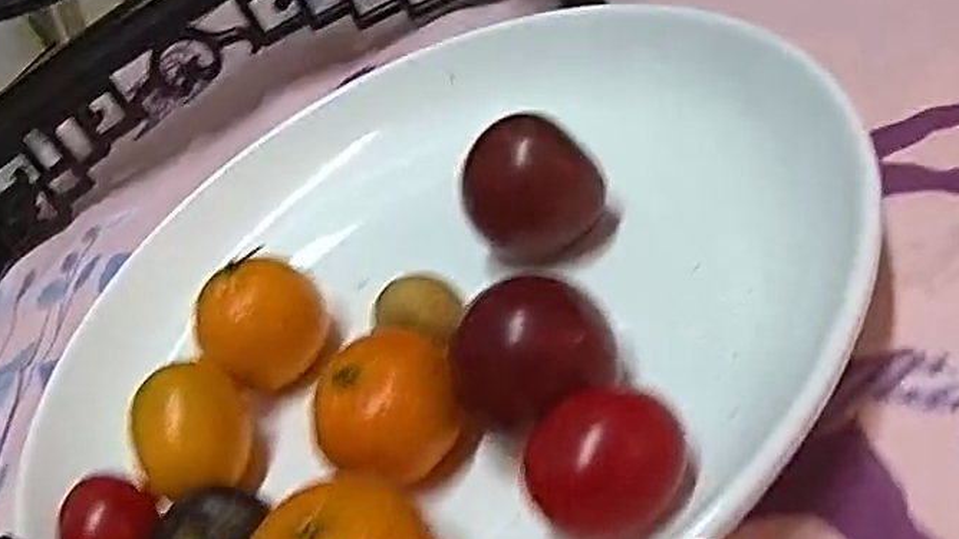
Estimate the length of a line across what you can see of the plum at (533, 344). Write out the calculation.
Real size ≈ 3.4 cm
Opposite edges: (456, 386), (599, 309)
Size in the image = √((599 − 456)² + (386 − 309)²) = 162 px
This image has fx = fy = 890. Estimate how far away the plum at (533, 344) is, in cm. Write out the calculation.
Distance = focal length × real size ÷ size in the image = 890 × 3.4 ÷ 162 = 18.7 cm
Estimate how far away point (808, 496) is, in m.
0.17
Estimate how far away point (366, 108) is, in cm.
32.4
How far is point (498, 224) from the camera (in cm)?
23.5
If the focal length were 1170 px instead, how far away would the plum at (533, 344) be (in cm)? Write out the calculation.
Distance = focal length × real size ÷ size in the image = 1170 × 3.4 ÷ 162 = 24.6 cm
